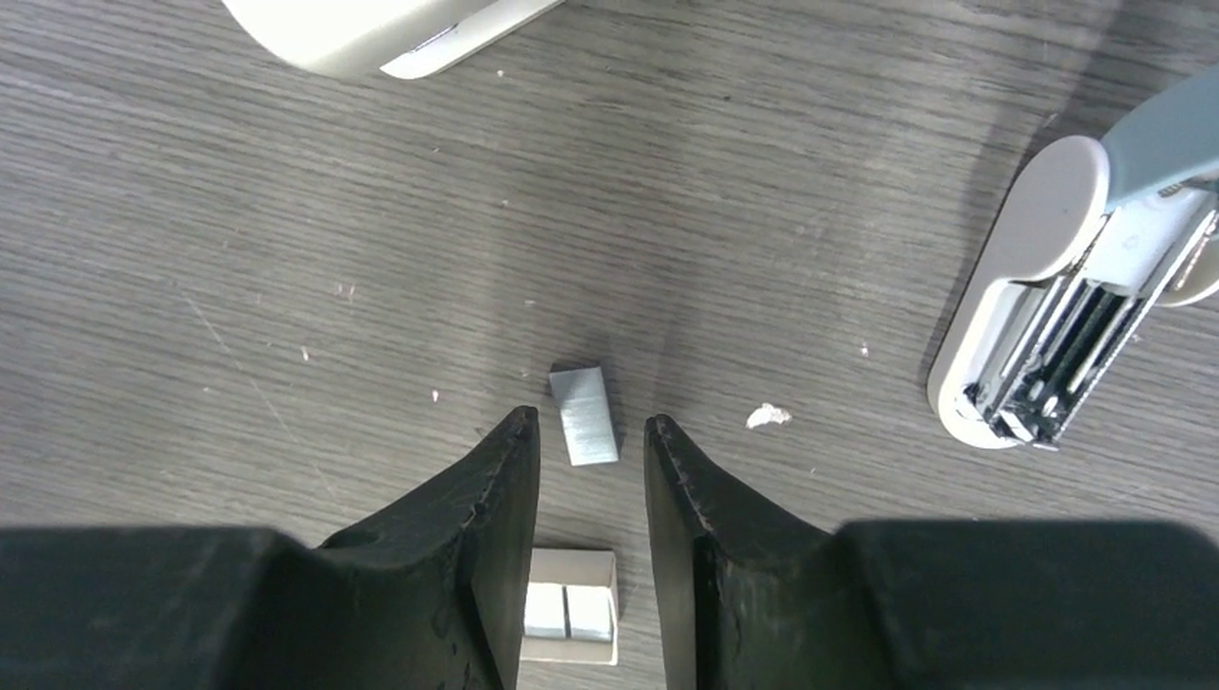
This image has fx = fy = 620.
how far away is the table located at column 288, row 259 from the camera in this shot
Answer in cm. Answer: 14.7 cm
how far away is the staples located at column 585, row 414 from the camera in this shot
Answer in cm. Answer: 15.1 cm
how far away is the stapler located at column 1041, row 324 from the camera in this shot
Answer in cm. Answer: 11.7 cm
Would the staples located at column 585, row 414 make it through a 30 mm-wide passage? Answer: Yes
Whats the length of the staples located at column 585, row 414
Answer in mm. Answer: 27 mm
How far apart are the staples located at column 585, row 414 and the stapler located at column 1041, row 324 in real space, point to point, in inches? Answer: 3.8 in
